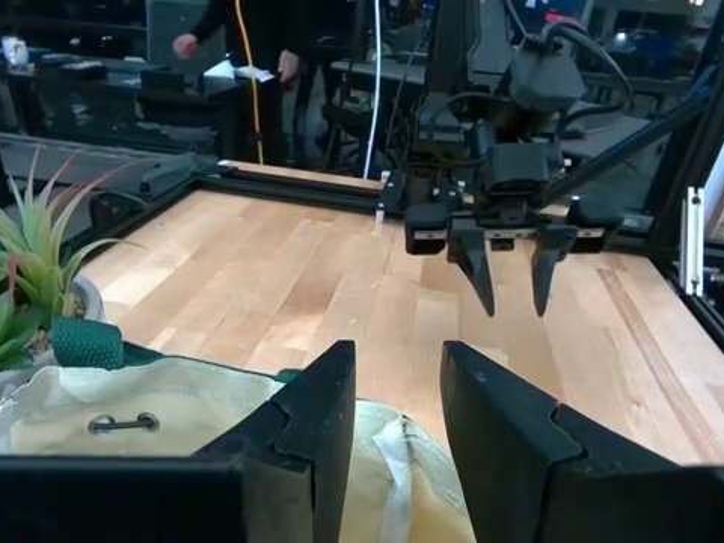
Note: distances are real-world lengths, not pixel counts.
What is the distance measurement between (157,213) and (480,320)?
0.478 m

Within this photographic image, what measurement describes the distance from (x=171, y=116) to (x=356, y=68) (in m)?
1.501

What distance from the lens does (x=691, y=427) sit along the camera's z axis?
42.2 centimetres

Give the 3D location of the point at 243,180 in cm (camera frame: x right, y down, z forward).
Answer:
(-20.4, -15.7, 83.8)

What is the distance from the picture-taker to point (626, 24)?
3.031m

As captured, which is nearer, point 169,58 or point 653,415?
point 653,415

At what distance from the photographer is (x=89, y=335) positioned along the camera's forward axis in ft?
0.653

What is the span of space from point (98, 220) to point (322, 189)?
346mm

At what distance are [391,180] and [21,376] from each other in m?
0.667

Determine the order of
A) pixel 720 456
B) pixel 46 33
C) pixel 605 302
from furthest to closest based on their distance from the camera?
pixel 46 33, pixel 605 302, pixel 720 456

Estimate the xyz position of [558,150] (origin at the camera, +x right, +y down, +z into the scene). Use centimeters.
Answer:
(16.3, -10.1, 40.9)

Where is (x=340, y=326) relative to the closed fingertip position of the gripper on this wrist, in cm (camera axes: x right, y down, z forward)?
(-3.1, 3.6, 39.3)

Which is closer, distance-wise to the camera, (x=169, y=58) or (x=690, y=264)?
(x=690, y=264)

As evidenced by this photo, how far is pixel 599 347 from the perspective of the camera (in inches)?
20.35

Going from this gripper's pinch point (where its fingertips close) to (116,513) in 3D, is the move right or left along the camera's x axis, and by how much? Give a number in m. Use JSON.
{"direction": "left", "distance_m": 0.026}

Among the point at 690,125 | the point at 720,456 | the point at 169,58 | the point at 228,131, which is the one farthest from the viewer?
the point at 228,131

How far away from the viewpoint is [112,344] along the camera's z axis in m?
0.199

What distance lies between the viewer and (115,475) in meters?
0.034

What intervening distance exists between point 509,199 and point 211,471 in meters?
0.438

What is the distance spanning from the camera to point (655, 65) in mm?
3069

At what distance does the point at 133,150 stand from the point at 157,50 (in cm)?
139.0

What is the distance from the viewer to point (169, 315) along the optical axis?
1.599 feet

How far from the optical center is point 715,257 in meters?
0.721

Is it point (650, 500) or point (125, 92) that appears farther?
point (125, 92)

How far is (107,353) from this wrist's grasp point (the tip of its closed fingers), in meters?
0.143

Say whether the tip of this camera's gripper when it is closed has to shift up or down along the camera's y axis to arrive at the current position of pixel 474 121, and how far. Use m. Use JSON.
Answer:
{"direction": "up", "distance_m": 0.173}

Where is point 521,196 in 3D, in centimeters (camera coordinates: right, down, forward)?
(14.2, -6.7, 44.0)
